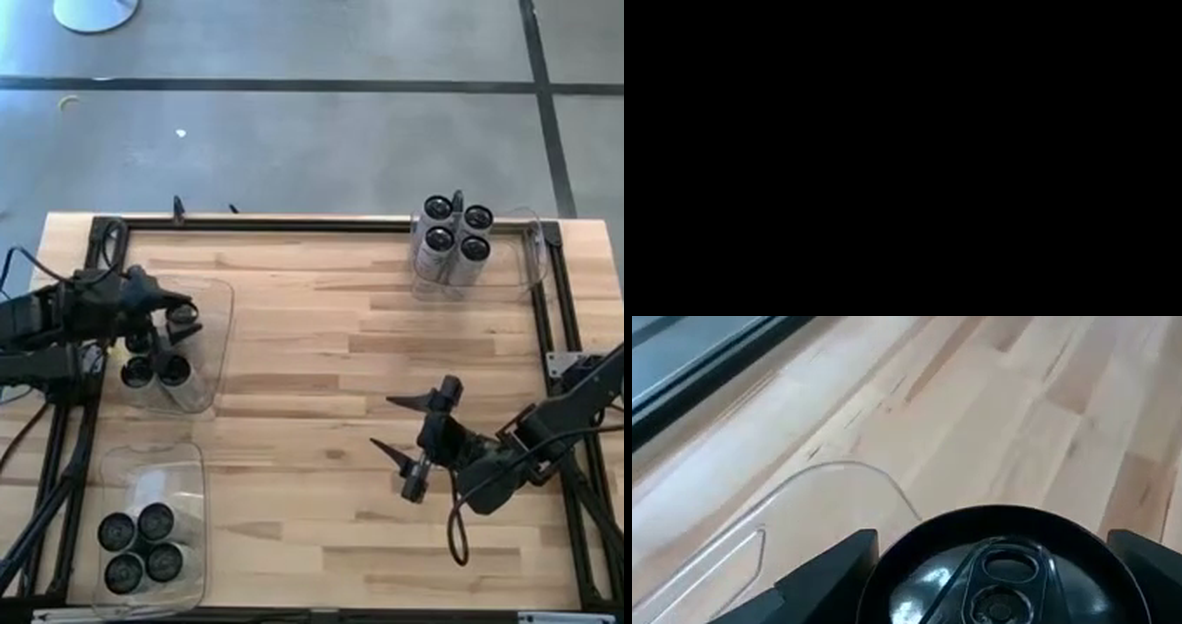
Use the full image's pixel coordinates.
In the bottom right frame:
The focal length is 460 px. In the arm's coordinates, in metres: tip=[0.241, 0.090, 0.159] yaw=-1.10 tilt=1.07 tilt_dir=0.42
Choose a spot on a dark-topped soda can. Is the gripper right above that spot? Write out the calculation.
Dark-topped soda can: at (998, 617)
Spot straight below the gripper: (1000, 553)
Offset right in the picture: about -0.004 m
Offset up in the picture: about -0.023 m
Picture right, in the arm's axes = (cos(yaw), sin(yaw)) = (cos(-1.10), sin(-1.10)) = (0.454, -0.891)
Picture up, in the arm's axes = (-sin(yaw), cos(yaw)) = (0.891, 0.454)
Move = offset right * picture right + offset up * picture up = -0.004 * (0.454, -0.891) + (-0.023) * (0.891, 0.454) = (-0.022, -0.007) m
Goal = tip + move = (0.241, 0.090) + (-0.022, -0.007) = (0.219, 0.083) m
Distance to move = sqrt((-0.022)^2 + (-0.007)^2) = 0.023 m
Lined up (within 0.02 m)? 0.023 >= 0.02, so no
